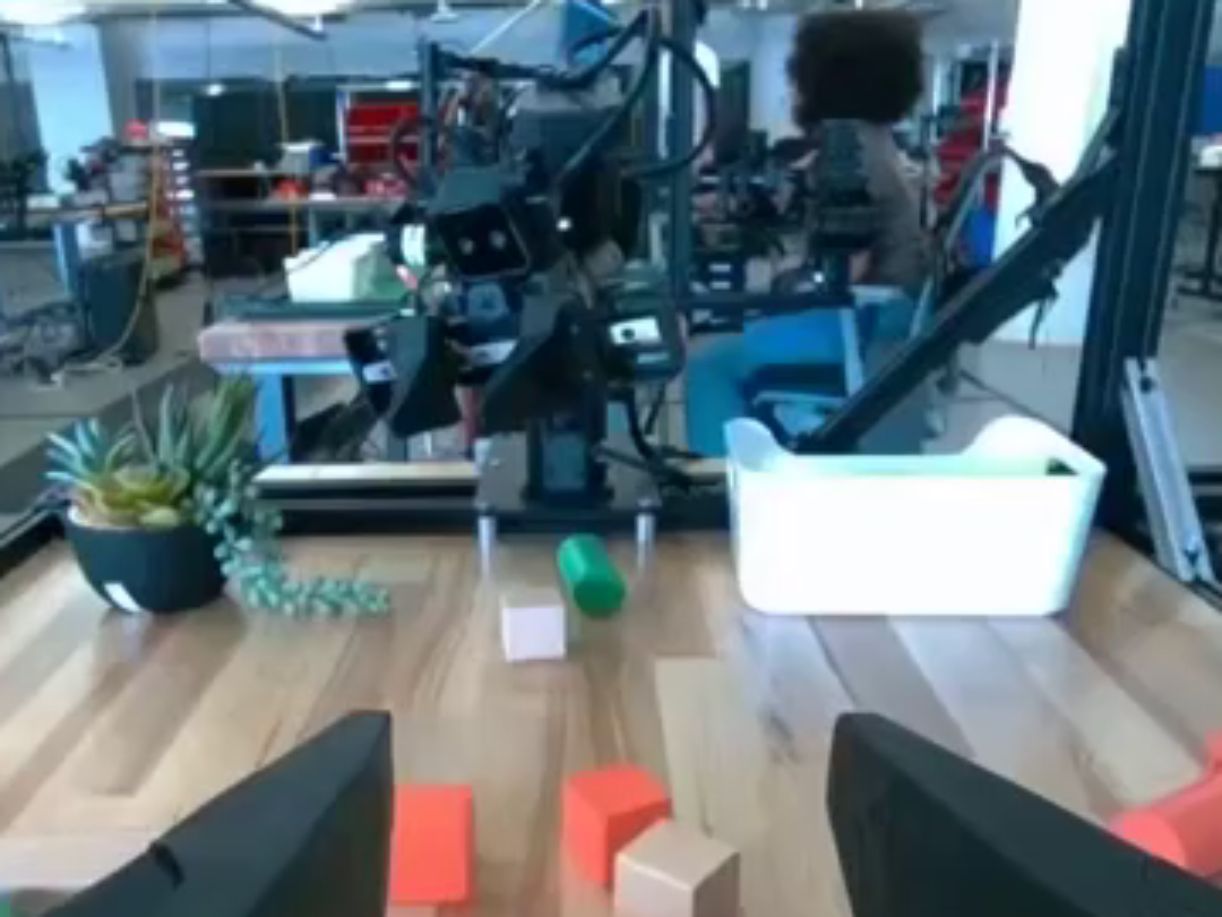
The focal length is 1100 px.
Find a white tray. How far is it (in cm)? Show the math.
Position in the image: (877, 534)
Edges: (732, 522), (1092, 514)
Size in the image = sqrt((1092 - 732)**2 + (522 - 514)**2) = 360 px
Physical size ~ 18.9 cm
Distance from the camera = focal length * physical size / size in the image = 1100 * 18.9 / 360 = 57.8 cm
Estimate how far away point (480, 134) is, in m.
0.60
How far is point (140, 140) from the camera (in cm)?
427.7
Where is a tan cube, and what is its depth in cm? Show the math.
Position in the image: (673, 860)
Edges: (619, 863), (734, 913)
Size in the image = sqrt((734 - 619)**2 + (913 - 863)**2) = 125 px
Physical size ~ 4.2 cm
Distance from the camera = focal length * physical size / size in the image = 1100 * 4.2 / 125 = 37.0 cm
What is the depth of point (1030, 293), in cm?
71.3
